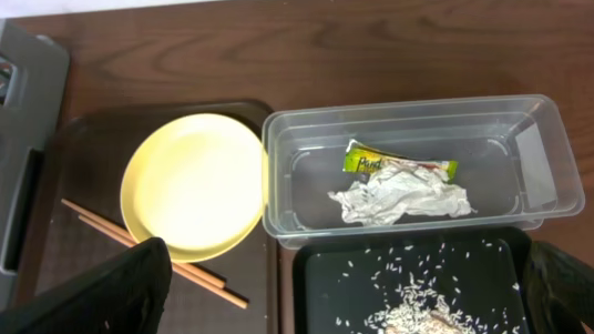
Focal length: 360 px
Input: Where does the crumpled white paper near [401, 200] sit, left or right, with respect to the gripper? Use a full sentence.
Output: Compared with the jaws, the crumpled white paper near [401, 200] is off to the right.
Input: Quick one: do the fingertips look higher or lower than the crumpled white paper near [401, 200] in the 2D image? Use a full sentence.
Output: In the 2D image, the fingertips appear lower than the crumpled white paper near [401, 200].
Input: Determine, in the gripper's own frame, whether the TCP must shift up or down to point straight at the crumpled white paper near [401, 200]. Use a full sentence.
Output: In gripper coordinates, the vertical direction toward the crumpled white paper near [401, 200] is down.
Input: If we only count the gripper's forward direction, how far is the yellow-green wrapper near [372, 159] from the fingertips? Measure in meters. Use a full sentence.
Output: The yellow-green wrapper near [372, 159] lies ahead of the gripper tips, along the gripper axis, by 0.329 m.
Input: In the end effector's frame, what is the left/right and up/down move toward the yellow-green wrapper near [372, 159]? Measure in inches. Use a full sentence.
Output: The alignment correction needed for the yellow-green wrapper near [372, 159] in the tool frame is 1.4 in to the right and 5.5 in down.
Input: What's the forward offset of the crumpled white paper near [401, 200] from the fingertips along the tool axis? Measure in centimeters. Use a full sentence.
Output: Along the tool axis, the crumpled white paper near [401, 200] sits beyond the tool tip by 28.9 cm.
